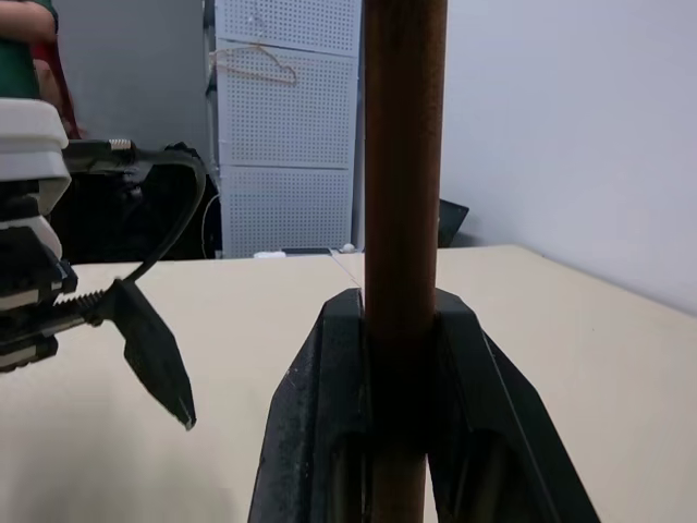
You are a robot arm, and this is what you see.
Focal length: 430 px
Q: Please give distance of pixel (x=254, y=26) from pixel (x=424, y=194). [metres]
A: It's about 1.184 m.
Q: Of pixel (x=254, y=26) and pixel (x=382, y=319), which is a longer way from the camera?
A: Looks like pixel (x=254, y=26).
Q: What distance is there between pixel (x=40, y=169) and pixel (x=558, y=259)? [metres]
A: Somewhere around 0.829 m.
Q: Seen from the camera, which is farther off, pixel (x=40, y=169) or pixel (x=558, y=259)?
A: My answer is pixel (x=558, y=259).
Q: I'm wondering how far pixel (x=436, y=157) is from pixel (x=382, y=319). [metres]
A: Straight line: 0.027 m.
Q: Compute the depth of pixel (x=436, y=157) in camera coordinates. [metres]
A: 0.067 m or so.
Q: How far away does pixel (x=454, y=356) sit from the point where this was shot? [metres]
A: Close to 0.066 m.
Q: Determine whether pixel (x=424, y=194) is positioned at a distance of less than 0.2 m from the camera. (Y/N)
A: Y
